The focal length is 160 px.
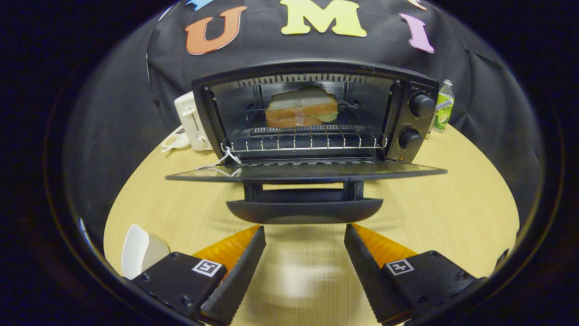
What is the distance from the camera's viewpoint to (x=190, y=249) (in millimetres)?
157

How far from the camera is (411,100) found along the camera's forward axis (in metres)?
0.145

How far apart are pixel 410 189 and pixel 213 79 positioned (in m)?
0.337

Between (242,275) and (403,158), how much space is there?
0.877ft

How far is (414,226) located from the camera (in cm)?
15.1

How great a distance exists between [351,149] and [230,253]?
0.240 meters

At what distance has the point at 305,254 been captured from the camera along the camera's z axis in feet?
0.513

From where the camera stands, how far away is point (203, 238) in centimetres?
17.7

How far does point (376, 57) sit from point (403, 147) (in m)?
0.573

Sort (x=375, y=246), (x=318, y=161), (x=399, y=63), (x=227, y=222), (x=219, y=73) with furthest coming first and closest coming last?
(x=399, y=63)
(x=318, y=161)
(x=227, y=222)
(x=219, y=73)
(x=375, y=246)

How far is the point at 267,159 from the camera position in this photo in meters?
0.271

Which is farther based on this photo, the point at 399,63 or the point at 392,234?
the point at 399,63

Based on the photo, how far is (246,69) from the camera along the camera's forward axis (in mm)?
150

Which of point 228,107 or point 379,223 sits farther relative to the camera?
point 228,107

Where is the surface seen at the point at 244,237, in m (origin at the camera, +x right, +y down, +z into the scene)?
(-0.041, 0.073, 0.121)

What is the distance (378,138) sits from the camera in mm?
214

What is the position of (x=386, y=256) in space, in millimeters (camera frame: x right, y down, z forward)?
(61, 71, 73)
